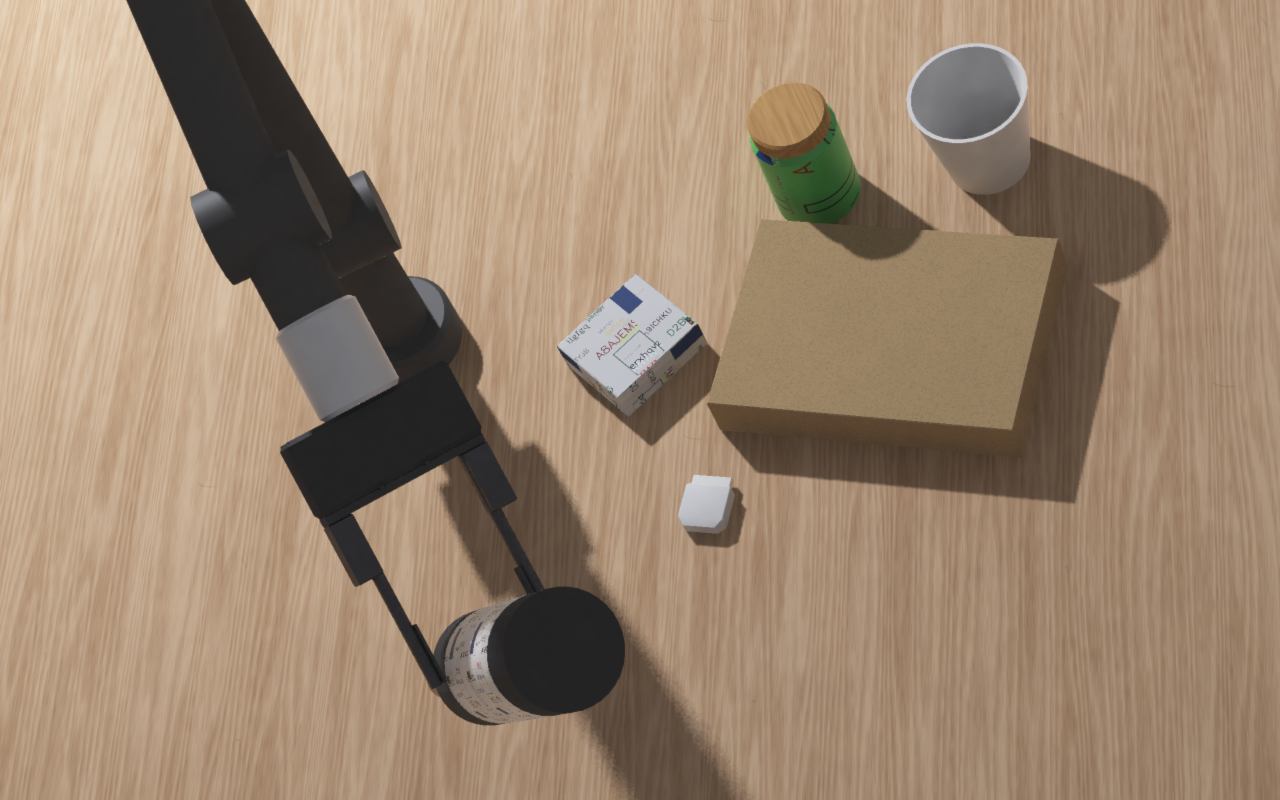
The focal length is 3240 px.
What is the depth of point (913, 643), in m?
2.226
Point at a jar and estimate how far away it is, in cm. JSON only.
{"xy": [803, 154], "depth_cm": 235.4}
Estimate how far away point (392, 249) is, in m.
2.345
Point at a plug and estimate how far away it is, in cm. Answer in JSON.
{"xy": [707, 504], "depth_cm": 231.7}
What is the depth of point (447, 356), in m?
2.452
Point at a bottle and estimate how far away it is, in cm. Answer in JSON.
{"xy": [530, 657], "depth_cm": 193.8}
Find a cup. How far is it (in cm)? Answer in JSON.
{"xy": [974, 115], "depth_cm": 242.2}
